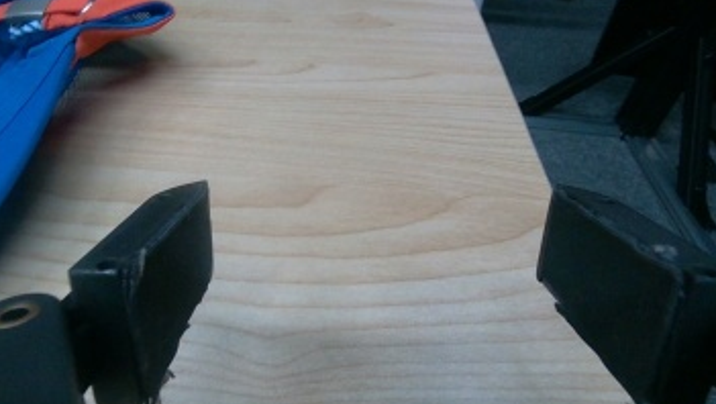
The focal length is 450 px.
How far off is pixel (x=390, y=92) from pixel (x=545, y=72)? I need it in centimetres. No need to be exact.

144

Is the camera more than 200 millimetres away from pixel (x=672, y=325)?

no

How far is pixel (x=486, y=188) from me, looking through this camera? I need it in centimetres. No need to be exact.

19

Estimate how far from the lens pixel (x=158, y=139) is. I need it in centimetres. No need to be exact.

19

